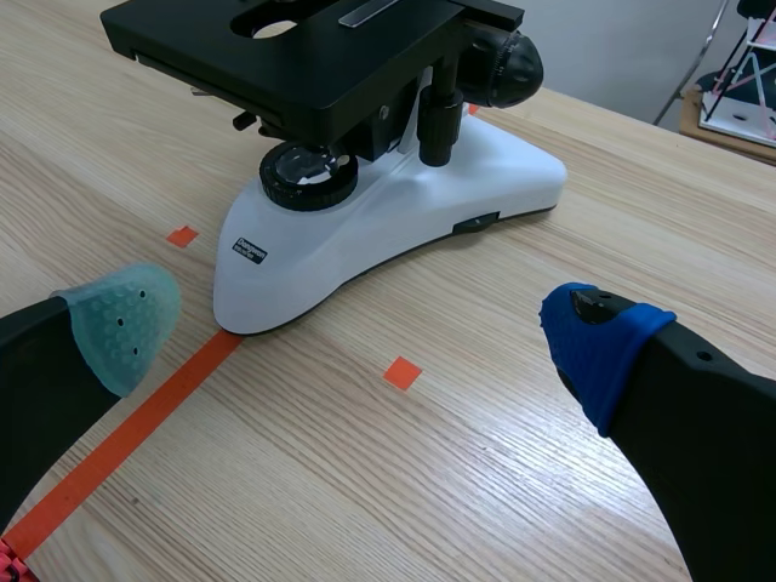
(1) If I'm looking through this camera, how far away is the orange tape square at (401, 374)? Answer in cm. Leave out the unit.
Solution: 31.4
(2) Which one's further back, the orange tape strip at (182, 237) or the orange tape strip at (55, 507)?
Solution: orange tape strip at (182, 237)
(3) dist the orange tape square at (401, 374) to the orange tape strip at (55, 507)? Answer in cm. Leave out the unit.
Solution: 21.0
